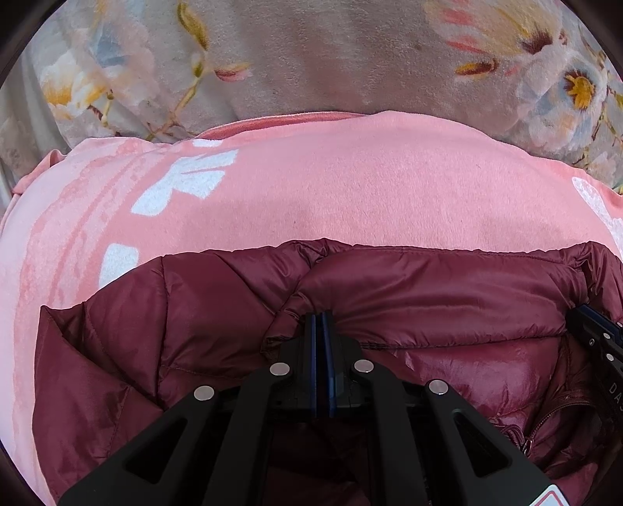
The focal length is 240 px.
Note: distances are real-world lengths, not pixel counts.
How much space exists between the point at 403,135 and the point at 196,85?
0.23 meters

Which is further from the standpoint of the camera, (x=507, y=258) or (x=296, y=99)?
(x=296, y=99)

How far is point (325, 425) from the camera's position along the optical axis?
0.08 metres

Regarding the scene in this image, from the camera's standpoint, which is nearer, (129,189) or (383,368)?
(383,368)

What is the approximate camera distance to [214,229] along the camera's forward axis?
0.16 m

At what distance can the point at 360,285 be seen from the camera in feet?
0.37

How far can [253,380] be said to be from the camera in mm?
70

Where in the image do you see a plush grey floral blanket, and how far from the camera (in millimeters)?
(312, 58), 171 millimeters

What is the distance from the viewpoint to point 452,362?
91 mm

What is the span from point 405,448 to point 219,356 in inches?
3.28

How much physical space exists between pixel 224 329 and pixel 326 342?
0.152 ft

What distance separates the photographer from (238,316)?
10.7 centimetres

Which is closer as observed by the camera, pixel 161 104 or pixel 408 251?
pixel 408 251

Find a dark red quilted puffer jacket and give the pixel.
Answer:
(428,296)

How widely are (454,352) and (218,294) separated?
11.8cm

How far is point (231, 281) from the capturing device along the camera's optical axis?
11.9cm

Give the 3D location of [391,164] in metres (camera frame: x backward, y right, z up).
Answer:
(-0.168, 0.061, 0.074)

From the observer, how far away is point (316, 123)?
9.17 inches

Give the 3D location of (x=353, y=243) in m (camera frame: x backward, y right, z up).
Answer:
(-0.144, 0.024, 0.011)

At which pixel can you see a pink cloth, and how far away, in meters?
[351,187], 0.164 meters
